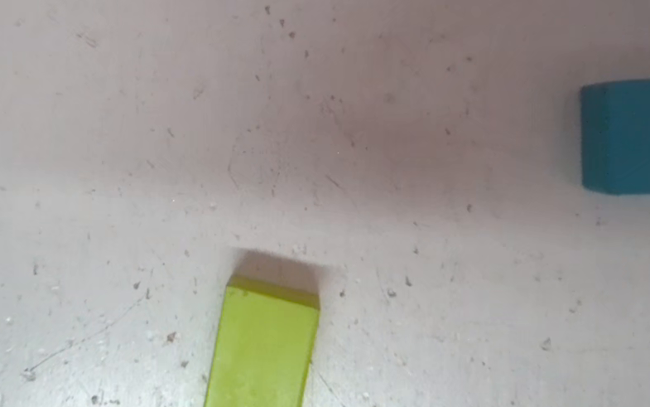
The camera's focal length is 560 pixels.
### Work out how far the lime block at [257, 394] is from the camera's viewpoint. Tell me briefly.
Depth: 17.8 cm.

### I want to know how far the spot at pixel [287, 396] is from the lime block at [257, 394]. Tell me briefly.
Around 1.0 cm.

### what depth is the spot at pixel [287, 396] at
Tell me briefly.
17.8 cm or so.

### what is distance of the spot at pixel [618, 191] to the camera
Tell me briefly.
Depth: 17.3 cm.

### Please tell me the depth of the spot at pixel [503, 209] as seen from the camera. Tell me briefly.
Looks like 18.8 cm.

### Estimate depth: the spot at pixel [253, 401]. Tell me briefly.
Estimated at 17.8 cm.

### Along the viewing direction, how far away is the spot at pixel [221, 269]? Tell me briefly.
Looks like 18.8 cm.

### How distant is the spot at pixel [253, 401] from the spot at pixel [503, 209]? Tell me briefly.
Around 9.6 cm.

